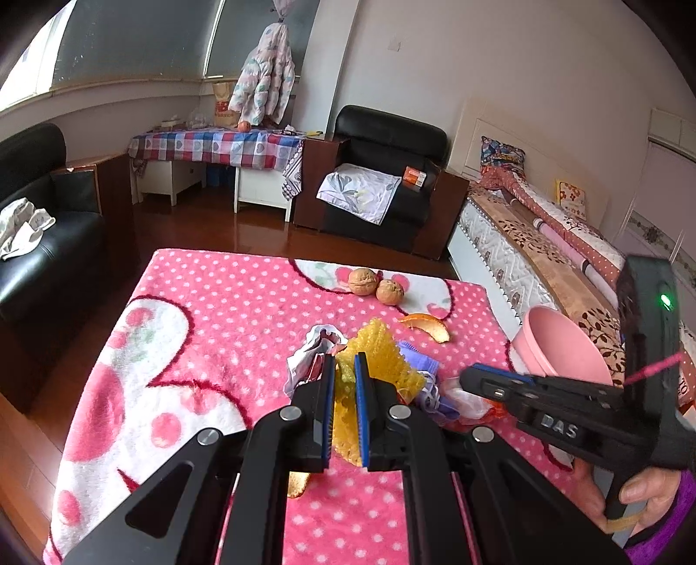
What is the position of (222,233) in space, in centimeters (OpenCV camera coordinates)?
(-70.4, -35.1, 138.3)

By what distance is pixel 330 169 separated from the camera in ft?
4.30

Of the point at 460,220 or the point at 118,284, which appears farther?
the point at 460,220

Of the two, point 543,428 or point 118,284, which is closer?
point 543,428

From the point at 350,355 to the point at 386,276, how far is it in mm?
259

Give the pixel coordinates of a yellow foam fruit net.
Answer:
(383, 359)

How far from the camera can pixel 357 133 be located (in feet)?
5.28

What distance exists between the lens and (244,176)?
1431 millimetres

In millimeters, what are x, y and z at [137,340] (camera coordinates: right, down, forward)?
(-214, 47, 211)

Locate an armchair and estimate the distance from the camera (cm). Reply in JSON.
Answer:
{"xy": [395, 135], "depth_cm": 159.7}

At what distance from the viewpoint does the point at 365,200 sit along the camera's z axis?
1.34m

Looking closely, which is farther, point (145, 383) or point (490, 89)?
point (490, 89)

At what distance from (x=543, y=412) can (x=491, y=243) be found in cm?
112.5

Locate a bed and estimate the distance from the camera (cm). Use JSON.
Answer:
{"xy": [531, 252], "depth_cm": 75.7}

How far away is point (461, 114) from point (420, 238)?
1071 millimetres

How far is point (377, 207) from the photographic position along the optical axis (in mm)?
1350

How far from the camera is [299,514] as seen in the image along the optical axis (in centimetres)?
14.1

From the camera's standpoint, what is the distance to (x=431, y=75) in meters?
1.43

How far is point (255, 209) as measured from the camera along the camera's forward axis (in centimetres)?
167.8

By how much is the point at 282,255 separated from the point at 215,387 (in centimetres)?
116.7

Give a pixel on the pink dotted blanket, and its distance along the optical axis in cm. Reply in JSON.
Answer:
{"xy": [218, 313], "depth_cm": 27.4}
